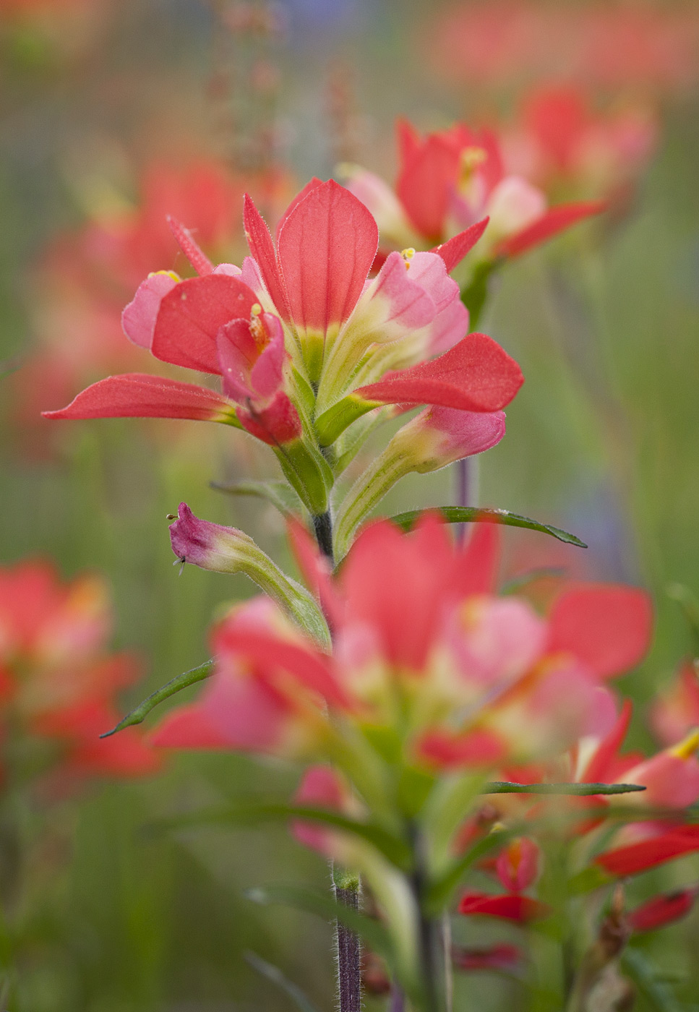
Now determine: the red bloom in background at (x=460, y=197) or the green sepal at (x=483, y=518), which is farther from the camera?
red bloom in background

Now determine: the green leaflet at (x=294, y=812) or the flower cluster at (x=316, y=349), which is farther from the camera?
flower cluster

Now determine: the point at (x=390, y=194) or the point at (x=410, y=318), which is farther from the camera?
point at (x=390, y=194)

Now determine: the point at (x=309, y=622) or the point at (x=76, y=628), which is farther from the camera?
point at (x=76, y=628)

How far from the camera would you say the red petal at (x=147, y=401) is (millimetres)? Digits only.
144

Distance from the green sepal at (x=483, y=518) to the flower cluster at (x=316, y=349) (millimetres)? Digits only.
26

